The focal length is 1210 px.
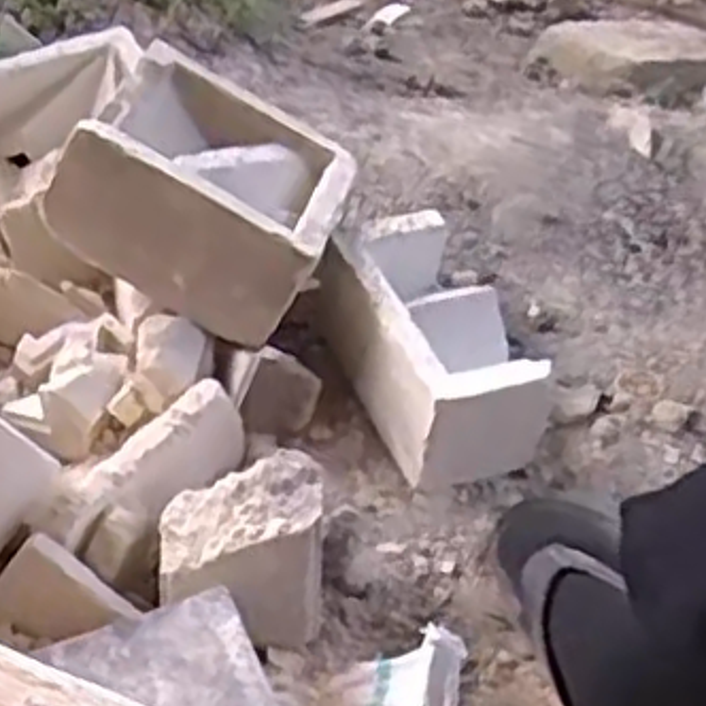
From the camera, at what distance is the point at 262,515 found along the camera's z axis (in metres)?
0.778

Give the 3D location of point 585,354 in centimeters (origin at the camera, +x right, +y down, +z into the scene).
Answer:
(18.9, 0.3, 102.7)

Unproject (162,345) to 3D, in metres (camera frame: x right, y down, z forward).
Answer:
(-0.144, -0.006, 0.910)

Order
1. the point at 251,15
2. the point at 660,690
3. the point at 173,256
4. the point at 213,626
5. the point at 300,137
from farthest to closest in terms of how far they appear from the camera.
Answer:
the point at 251,15, the point at 300,137, the point at 173,256, the point at 213,626, the point at 660,690

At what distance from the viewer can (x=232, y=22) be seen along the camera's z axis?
1392 millimetres

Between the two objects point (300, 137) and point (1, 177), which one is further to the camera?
point (1, 177)

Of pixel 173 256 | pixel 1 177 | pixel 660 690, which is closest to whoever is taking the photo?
pixel 660 690

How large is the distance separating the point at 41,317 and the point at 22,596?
0.302 metres

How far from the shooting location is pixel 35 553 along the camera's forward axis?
0.751 m

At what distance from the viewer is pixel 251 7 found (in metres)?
1.445

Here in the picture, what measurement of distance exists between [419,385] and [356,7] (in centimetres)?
111.1

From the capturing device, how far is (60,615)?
2.487 ft

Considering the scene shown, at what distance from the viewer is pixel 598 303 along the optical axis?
1.074 meters

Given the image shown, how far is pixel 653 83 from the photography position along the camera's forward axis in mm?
1560

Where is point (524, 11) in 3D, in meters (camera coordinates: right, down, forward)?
(0.247, -0.499, 1.888)

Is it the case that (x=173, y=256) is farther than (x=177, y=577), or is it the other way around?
(x=173, y=256)

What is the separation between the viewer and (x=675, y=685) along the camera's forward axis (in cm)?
62.7

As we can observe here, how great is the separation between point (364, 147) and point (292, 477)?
495 mm

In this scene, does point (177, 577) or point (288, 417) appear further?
point (288, 417)

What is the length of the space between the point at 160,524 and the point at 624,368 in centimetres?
41.4

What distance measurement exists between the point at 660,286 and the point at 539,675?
0.423 m

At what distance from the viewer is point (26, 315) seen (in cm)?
99.8

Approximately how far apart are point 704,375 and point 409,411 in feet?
0.848
